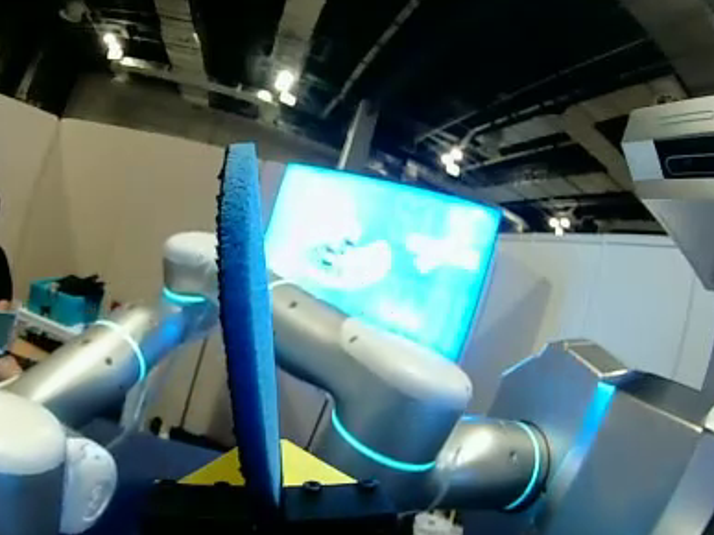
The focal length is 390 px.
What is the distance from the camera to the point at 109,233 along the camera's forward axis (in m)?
2.127

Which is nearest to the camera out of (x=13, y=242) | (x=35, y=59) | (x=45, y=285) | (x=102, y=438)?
(x=102, y=438)

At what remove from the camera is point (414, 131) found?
5.841m

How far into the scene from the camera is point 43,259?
2037 mm

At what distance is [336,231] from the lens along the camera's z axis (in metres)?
1.773

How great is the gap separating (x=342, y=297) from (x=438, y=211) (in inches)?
22.47

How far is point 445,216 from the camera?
160.4 cm

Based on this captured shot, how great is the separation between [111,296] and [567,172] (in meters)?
6.298

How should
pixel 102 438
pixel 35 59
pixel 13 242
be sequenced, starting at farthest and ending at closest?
pixel 35 59 > pixel 13 242 > pixel 102 438

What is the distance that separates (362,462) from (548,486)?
0.277 m

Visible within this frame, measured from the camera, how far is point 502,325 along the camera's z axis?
8.817ft

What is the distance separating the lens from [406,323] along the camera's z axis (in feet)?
5.394

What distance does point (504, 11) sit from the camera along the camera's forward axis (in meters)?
3.143

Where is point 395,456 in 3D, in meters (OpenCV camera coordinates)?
(0.042, 0.170, 0.327)

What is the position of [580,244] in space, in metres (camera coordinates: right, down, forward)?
(1.806, -0.207, 2.756)

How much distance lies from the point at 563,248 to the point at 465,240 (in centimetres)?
184.8

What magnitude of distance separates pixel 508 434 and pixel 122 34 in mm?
6388

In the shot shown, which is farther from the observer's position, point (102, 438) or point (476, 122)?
point (476, 122)

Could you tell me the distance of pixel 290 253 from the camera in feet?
6.031

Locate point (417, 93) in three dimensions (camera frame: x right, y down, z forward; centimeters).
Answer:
(92.3, -235.8, 494.2)

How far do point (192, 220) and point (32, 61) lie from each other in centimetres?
491.8

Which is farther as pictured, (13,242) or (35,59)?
(35,59)

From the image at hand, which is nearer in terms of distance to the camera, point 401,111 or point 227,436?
point 227,436
